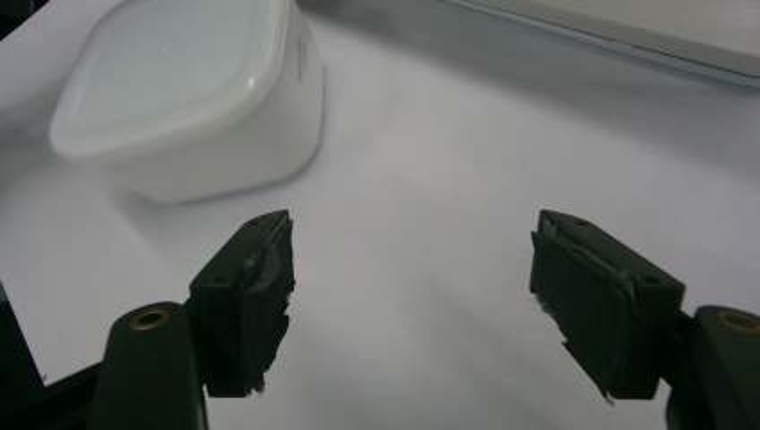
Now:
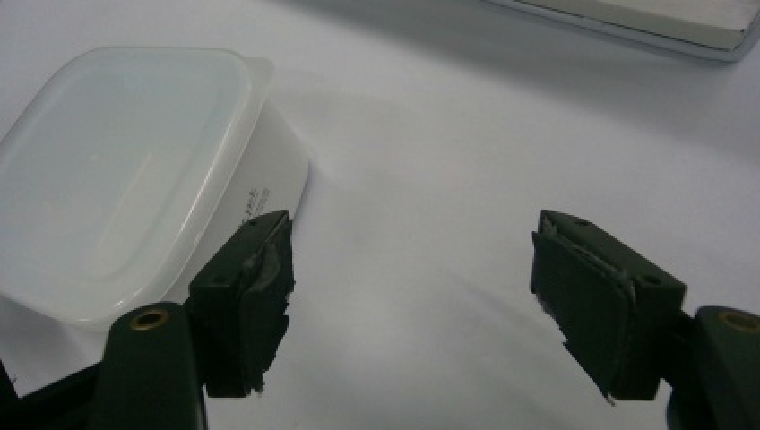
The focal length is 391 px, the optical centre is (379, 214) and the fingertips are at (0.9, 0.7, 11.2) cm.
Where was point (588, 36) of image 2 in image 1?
[618, 60]
